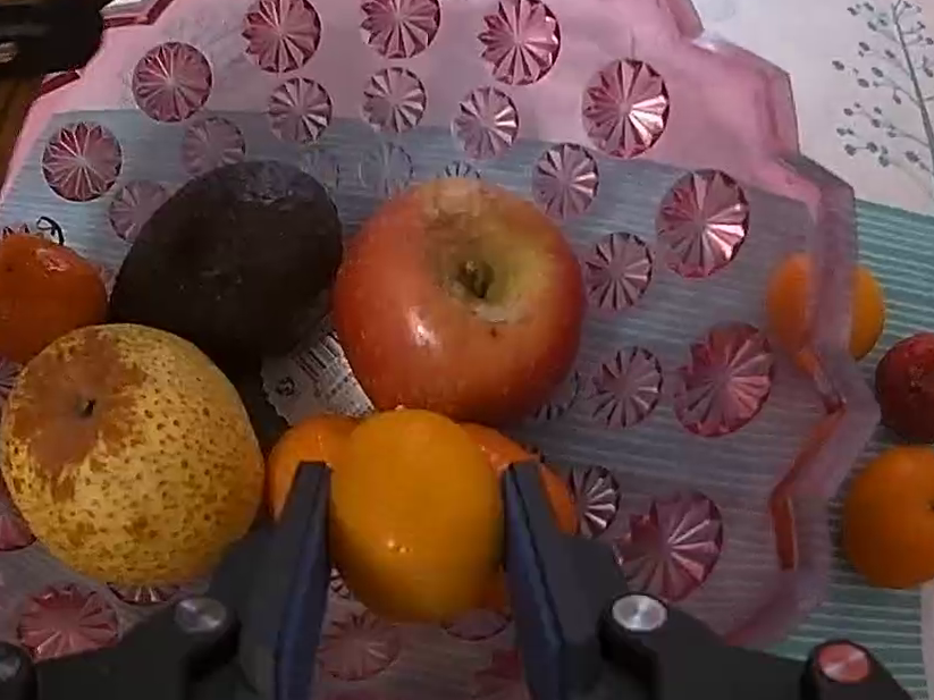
> Suppose a robot labels objects in order along a horizontal pass, and the mandarin at pixel (34, 293) gets a later label than the avocado. Did it start at the right or left?
Right
> Would the left-right distance between the pear and the apple start shrinking if the pear rolled toward the left of the picture?
No
> If a person looks straight into the lens, is the small orange at pixel (414, 531) on their right side relative to the avocado?
No
> Starting at the apple in the picture, which direction, left or right, leads horizontally to the mandarin at pixel (34, 293)?
Left
> If the two were slid sideways, each keeping its distance from the camera, until they overlapped in the picture, which of the avocado or the small orange at pixel (414, 531) would be partly hidden?
The avocado
> If the gripper always grabs whichever remaining object is closest to the camera, would it grab the small orange at pixel (414, 531) earlier than the apple?
Yes
